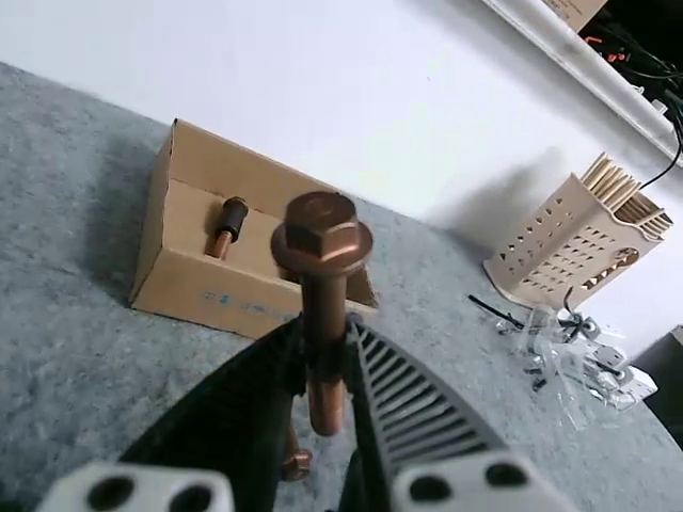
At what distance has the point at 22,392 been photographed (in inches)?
8.40

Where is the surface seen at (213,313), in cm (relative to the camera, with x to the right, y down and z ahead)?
(-7.8, 3.5, 29.2)

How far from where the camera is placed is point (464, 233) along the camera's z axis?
672 millimetres

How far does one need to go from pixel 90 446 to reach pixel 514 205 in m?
0.586

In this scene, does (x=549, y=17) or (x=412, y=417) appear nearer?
(x=412, y=417)

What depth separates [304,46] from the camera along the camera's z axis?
43.3 centimetres

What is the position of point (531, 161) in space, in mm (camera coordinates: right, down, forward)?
(240, -120, 611)

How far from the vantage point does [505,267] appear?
0.614 metres

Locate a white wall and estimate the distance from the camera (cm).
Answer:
(320, 76), 45.7 cm

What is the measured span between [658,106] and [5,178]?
27.62 inches

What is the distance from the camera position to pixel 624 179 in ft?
1.894

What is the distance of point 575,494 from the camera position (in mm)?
389

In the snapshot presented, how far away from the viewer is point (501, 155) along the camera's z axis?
590mm

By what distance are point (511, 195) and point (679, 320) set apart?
2.152ft

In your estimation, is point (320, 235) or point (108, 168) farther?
point (108, 168)

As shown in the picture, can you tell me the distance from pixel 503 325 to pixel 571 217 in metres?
0.150

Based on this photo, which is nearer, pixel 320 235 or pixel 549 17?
pixel 320 235

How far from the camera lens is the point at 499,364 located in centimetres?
47.3
